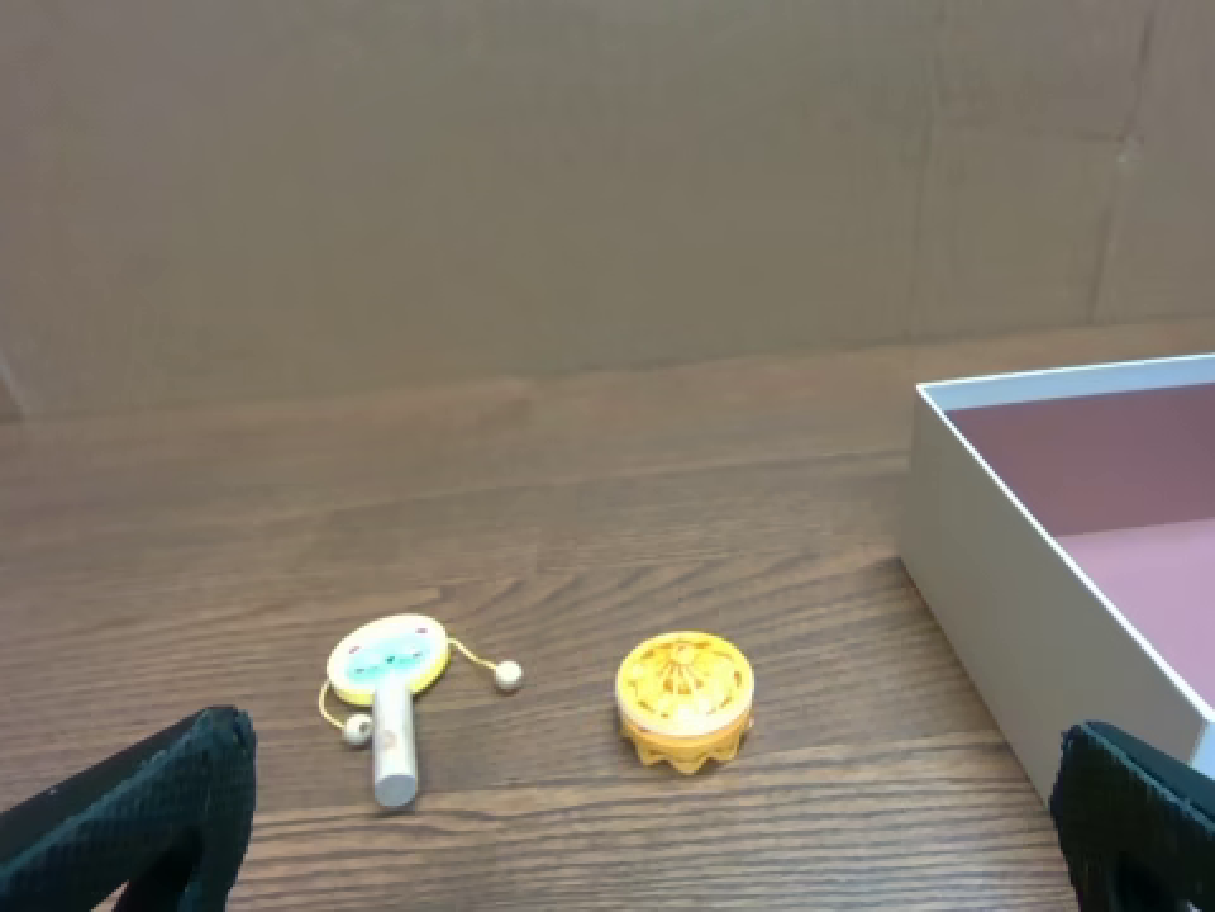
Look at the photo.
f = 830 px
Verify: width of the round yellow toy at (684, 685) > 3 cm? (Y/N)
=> Y
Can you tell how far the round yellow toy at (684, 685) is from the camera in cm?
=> 30.5 cm
